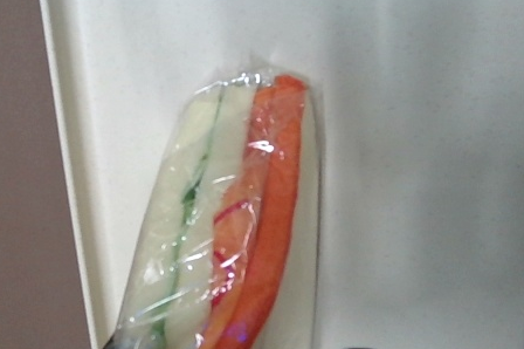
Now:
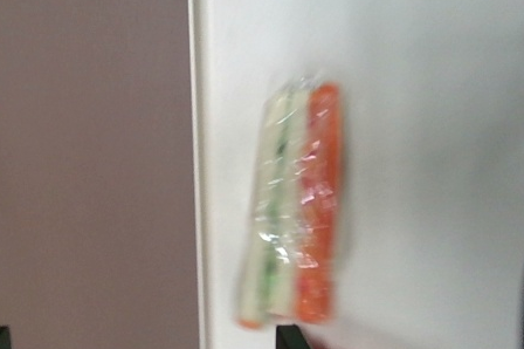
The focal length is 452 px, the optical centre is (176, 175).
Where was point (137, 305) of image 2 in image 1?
out of view
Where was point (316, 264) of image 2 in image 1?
out of view
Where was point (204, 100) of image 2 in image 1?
[89, 113]
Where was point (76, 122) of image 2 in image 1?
out of view
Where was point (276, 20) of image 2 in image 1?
out of view
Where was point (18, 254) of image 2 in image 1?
out of view
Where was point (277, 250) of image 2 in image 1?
out of view
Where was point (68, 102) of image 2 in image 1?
out of view
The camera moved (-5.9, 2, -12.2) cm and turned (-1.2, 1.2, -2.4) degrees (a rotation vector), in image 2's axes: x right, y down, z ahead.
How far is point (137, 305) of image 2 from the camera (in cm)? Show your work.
Same point in image 1: out of view, so can't triangulate
Depth by eye: about 38.3 cm
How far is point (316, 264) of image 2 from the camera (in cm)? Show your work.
Same point in image 1: out of view, so can't triangulate
Depth by eye: about 30.6 cm
